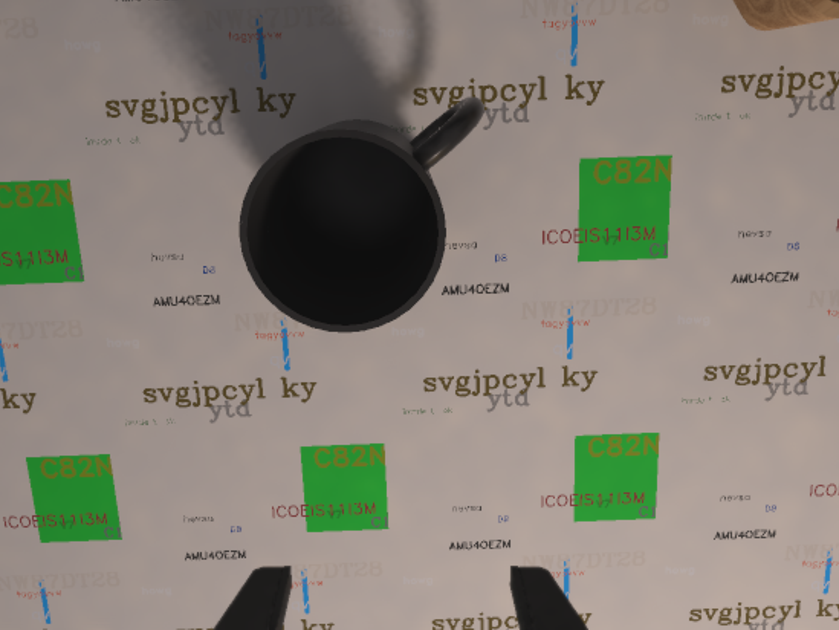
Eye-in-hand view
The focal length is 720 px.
<question>L/R offset to the mug at (350,220) from the tips?</question>
<answer>Left by 0.027 meters</answer>
<question>L/R offset to pixel (8,240) from the tips?</question>
<answer>Left by 0.215 meters</answer>
<question>Estimate how far from the lens pixel (8,240) is.</question>
<answer>Approximately 0.391 meters</answer>
<question>In the end effector's frame, what's the up/down move from the current aim to the mug at (350,220)?</question>
<answer>Up by 0.012 meters</answer>
